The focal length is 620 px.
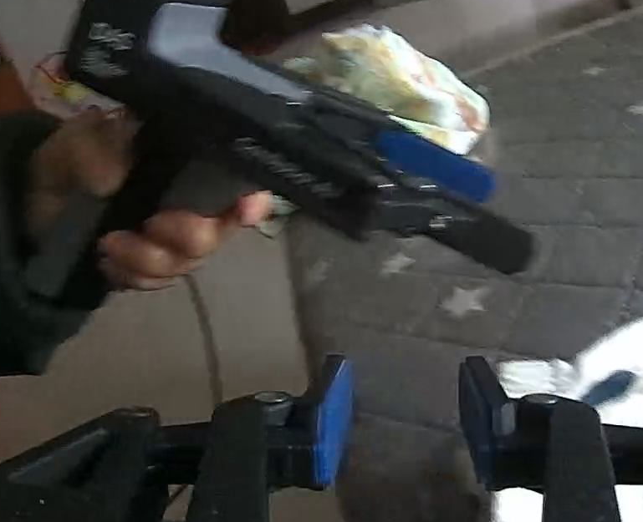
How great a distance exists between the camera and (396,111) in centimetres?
46.7

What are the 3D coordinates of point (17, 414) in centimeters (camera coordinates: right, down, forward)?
(-97.2, 49.0, 176.7)

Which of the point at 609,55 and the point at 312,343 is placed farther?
the point at 609,55

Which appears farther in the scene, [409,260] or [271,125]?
[409,260]

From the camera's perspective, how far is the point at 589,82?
504mm

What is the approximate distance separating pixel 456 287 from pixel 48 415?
5.427ft

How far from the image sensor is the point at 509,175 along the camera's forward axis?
1.416 ft

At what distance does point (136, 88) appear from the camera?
0.200 meters

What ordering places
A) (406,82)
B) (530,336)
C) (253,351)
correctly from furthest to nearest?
1. (253,351)
2. (406,82)
3. (530,336)

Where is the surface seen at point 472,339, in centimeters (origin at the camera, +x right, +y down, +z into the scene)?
(7.8, 4.2, 31.8)

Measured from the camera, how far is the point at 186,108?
19.3cm

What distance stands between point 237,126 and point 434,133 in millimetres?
304

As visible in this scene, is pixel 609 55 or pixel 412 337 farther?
pixel 609 55

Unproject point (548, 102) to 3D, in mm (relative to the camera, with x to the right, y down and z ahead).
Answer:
(195, -138, 500)

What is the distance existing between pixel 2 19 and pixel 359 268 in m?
4.052

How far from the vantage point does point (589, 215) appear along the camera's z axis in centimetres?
36.0

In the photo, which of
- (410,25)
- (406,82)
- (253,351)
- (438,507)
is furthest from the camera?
(410,25)

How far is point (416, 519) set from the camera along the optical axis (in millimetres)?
245

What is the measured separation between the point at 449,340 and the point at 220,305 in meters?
1.431

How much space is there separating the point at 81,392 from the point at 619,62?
64.17 inches

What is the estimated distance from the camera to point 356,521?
26.0 centimetres

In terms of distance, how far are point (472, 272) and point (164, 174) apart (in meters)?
0.207

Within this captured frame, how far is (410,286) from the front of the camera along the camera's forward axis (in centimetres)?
37.6
